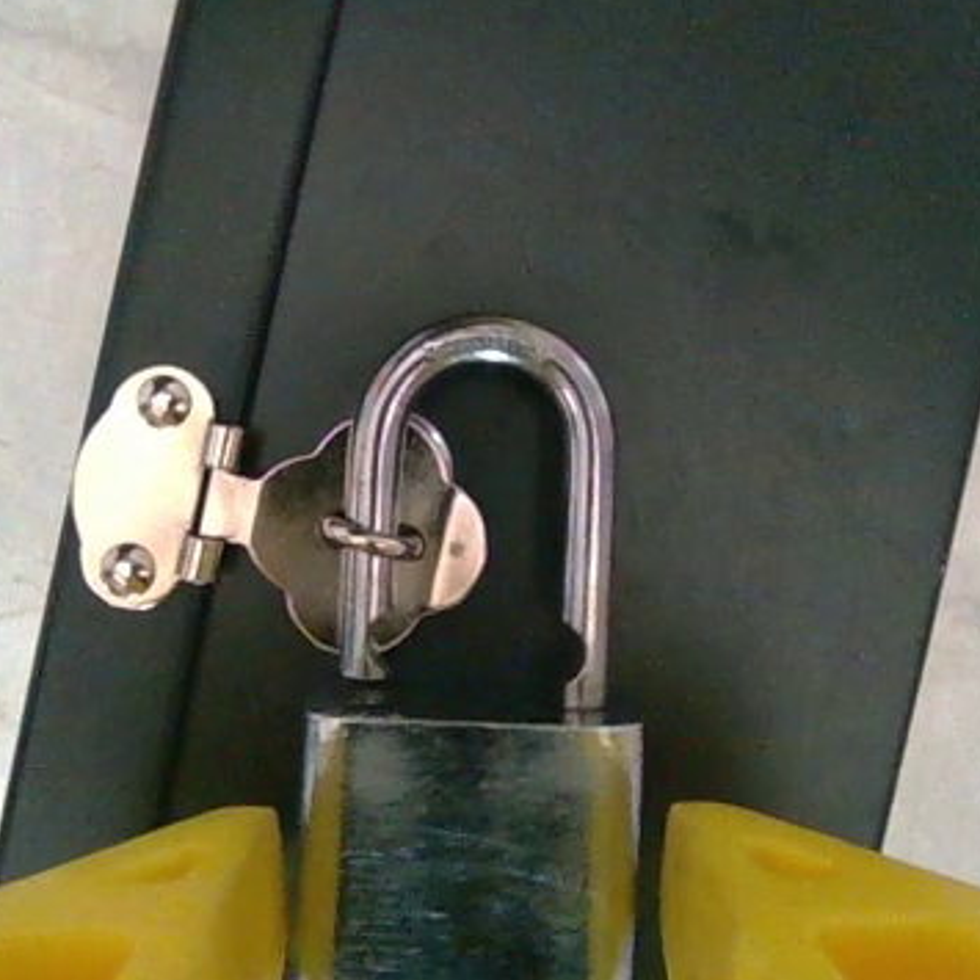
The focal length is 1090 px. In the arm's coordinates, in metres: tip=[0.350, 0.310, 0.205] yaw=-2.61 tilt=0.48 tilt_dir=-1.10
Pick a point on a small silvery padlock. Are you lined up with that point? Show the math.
Small silvery padlock: at (467, 865)
Where the gripper would land: (471, 862)
Error right in the image: about -0.001 m
Error up in the image: about 0.003 m
Image right, in the arm's axes = (cos(yaw), sin(yaw)) = (cos(-2.61), sin(-2.61)) = (-0.862, -0.507)
Image up, in the arm's axes = (-sin(yaw), cos(yaw)) = (0.507, -0.862)
Move = error right * image right + error up * image up = -0.001 * (-0.862, -0.507) + 0.003 * (0.507, -0.862) = (0.002, -0.002) m
Goal = tip + move = (0.350, 0.310) + (0.002, -0.002) = (0.352, 0.308) m
Distance to move = sqrt(0.002^2 + (-0.002)^2) = 0.003 m
Lined up (within 0.02 m)? 0.003 < 0.02, so yes
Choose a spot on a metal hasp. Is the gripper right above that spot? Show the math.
Metal hasp: at (271, 517)
Where the gripper would land: (471, 862)
Error right in the image: about -0.018 m
Error up in the image: about 0.030 m
Image right, in the arm's axes = (cos(yaw), sin(yaw)) = (cos(-2.61), sin(-2.61)) = (-0.862, -0.507)
Image up, in the arm's axes = (-sin(yaw), cos(yaw)) = (0.507, -0.862)
Move = error right * image right + error up * image up = -0.018 * (-0.862, -0.507) + 0.030 * (0.507, -0.862) = (0.031, -0.017) m
Goal = tip + move = (0.350, 0.310) + (0.031, -0.017) = (0.381, 0.293) m
Distance to move = sqrt(0.031^2 + (-0.017)^2) = 0.035 m
Lined up (within 0.02 m)? 0.035 >= 0.02, so no
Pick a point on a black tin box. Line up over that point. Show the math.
Black tin box: at (774, 200)
Where the gripper would land: (471, 862)
Error right in the image: about 0.033 m
Error up in the image: about 0.062 m
Image right, in the arm's axes = (cos(yaw), sin(yaw)) = (cos(-2.61), sin(-2.61)) = (-0.862, -0.507)
Image up, in the arm's axes = (-sin(yaw), cos(yaw)) = (0.507, -0.862)
Move = error right * image right + error up * image up = 0.033 * (-0.862, -0.507) + 0.062 * (0.507, -0.862) = (0.003, -0.070) m
Goal = tip + move = (0.350, 0.310) + (0.003, -0.070) = (0.353, 0.240) m
Distance to move = sqrt(0.003^2 + (-0.070)^2) = 0.070 m
Lined up before moving (within 0.02 m)? 0.070 >= 0.02, so no
